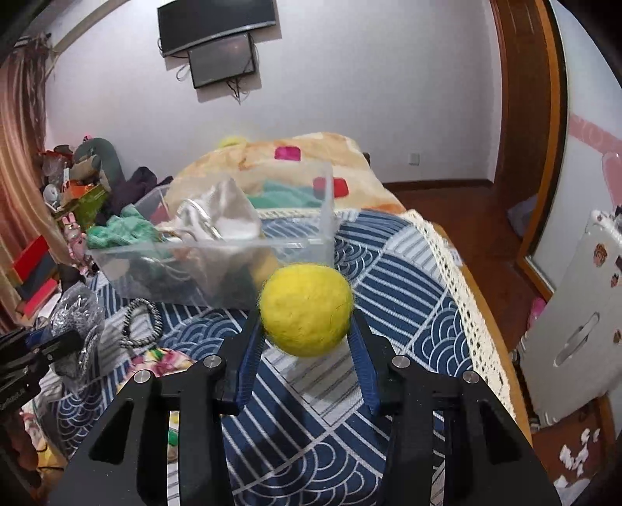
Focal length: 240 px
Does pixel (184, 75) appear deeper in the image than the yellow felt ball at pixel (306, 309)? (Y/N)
Y
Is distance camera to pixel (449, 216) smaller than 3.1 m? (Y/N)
Y
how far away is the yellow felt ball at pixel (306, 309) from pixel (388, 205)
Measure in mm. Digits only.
427
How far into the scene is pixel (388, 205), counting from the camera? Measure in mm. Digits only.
472
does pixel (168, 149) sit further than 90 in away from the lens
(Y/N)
N
